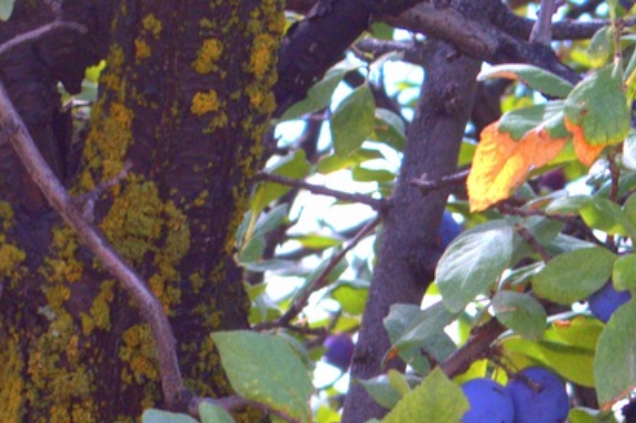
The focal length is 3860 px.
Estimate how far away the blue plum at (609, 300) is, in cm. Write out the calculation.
Endpoints: (597, 320), (627, 290)
Physical size ≈ 2.0 cm
Size in pixels = √((627 − 597)² + (320 − 290)²) = 42 px
Depth = focal length × physical size / size in pixels = 3860 × 2.0 / 42 = 183.8 cm
